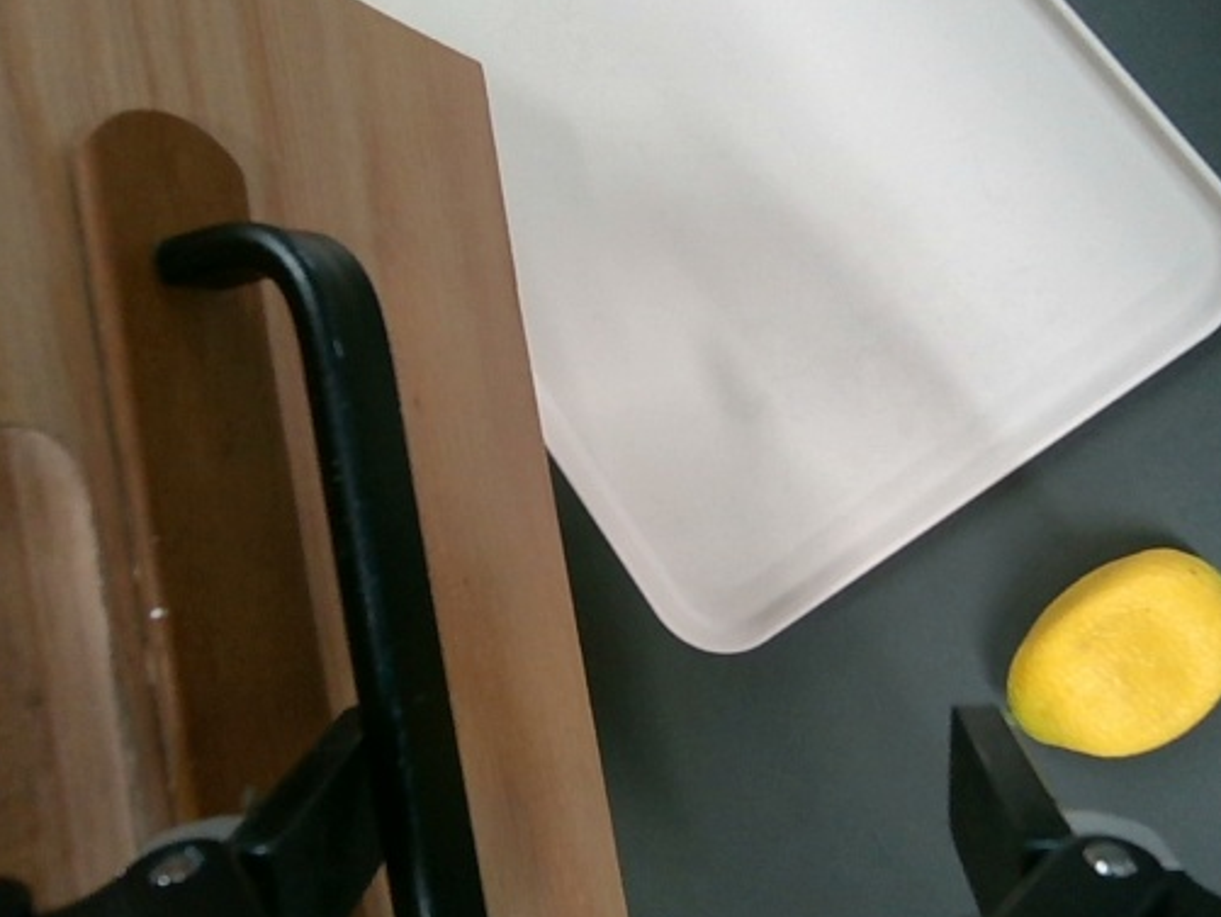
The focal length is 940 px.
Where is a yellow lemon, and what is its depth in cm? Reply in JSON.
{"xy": [1137, 648], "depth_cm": 30.3}
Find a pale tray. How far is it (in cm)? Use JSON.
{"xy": [862, 227], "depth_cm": 36.4}
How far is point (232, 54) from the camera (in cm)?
17.6
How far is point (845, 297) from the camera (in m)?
0.37
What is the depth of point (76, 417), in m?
0.13
